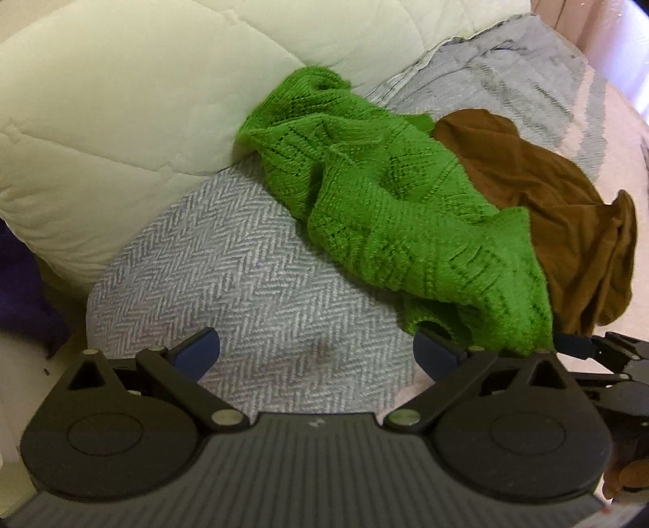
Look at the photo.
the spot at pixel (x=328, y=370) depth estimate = 220mm
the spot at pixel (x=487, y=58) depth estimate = 353mm
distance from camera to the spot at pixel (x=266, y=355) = 228mm
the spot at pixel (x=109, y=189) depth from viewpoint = 202mm
